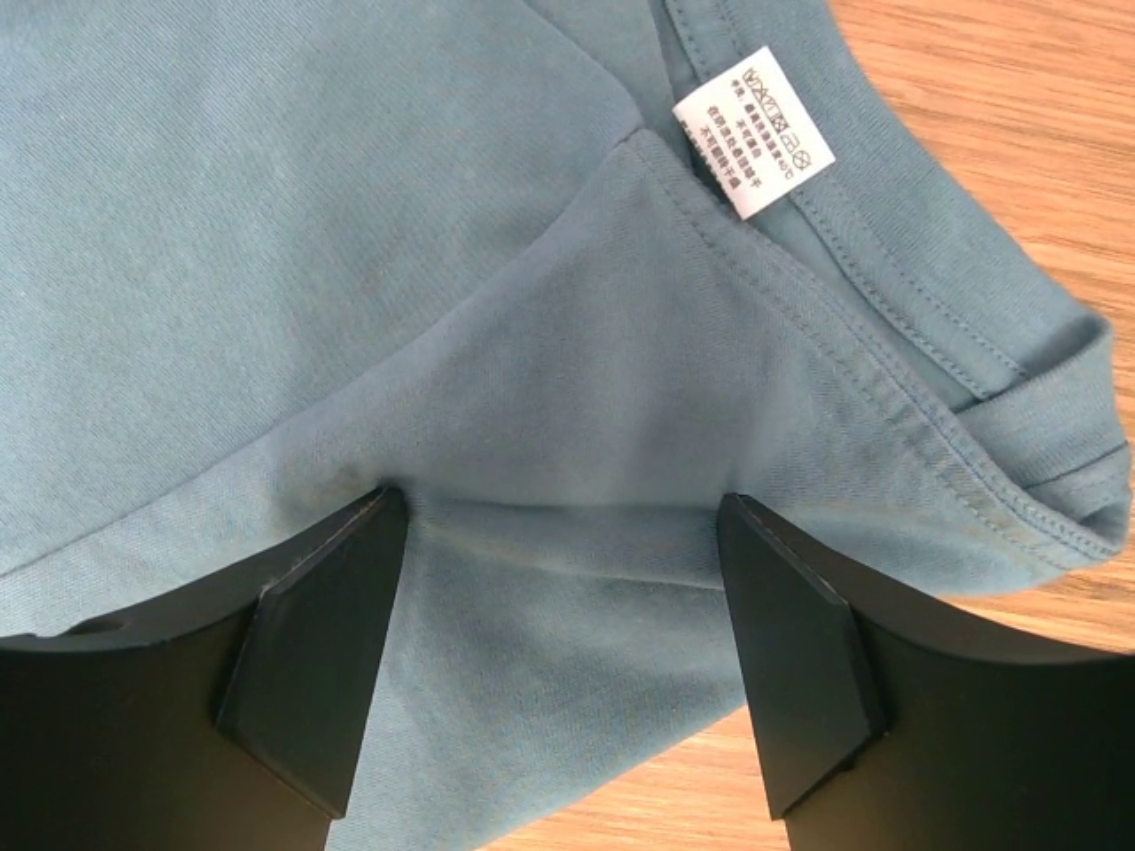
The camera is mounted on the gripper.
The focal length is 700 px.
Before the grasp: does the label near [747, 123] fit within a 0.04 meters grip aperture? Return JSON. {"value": true}
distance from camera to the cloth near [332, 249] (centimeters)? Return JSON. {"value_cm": 13.9}
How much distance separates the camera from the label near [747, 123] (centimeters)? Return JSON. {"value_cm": 13.6}
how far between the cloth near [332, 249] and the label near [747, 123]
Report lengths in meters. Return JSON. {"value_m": 0.086}
